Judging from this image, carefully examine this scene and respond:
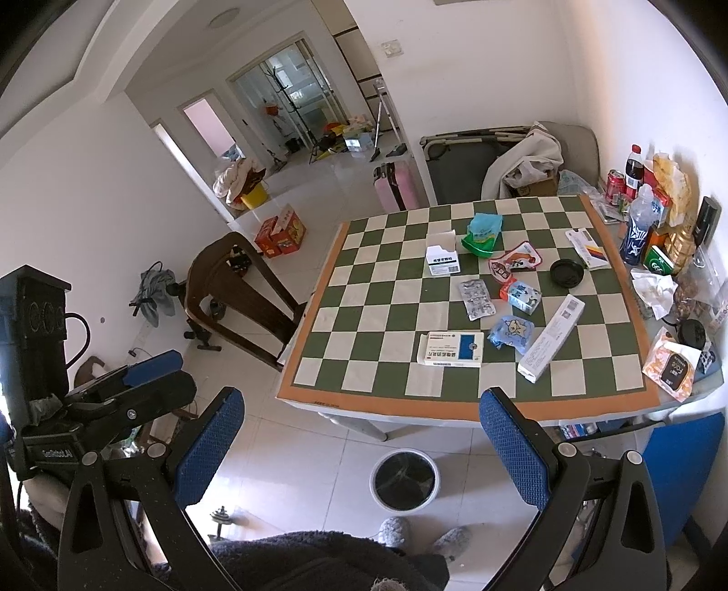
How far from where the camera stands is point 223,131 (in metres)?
3.59

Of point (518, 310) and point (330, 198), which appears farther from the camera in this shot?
point (330, 198)

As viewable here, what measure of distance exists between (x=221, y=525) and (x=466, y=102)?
2763 millimetres

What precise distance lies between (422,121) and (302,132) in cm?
348.8

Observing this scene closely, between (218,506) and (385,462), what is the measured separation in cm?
124.9

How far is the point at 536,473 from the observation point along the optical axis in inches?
2.89

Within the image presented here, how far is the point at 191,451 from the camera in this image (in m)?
0.07

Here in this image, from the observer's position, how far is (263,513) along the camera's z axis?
46.29 inches

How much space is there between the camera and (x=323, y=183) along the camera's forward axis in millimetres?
3303

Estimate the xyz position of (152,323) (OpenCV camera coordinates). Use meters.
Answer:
(-1.655, 0.108, 1.751)

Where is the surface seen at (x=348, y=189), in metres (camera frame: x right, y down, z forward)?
(-0.162, -1.325, 2.924)

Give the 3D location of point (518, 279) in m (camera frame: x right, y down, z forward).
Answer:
(0.384, -0.074, 0.617)

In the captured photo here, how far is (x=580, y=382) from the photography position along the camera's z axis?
41.9 centimetres

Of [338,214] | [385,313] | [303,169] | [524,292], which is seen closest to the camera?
[524,292]

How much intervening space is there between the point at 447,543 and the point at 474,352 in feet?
2.93

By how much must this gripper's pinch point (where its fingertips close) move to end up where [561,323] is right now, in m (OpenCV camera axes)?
(0.421, -0.007, 0.364)

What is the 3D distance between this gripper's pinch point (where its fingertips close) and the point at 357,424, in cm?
91.7

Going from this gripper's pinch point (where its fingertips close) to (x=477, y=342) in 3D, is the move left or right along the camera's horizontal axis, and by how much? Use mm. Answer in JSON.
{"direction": "right", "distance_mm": 244}

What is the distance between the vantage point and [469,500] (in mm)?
912

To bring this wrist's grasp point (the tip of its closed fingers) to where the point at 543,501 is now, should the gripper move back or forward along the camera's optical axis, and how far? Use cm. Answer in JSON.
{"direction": "back", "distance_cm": 6.5}

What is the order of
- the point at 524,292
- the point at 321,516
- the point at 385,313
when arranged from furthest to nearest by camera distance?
the point at 321,516
the point at 385,313
the point at 524,292

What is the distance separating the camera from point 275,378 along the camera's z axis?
5.656ft

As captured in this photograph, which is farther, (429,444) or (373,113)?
(373,113)

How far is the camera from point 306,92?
3.40 metres

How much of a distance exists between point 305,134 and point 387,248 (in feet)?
13.72

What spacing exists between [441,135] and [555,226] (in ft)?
3.22
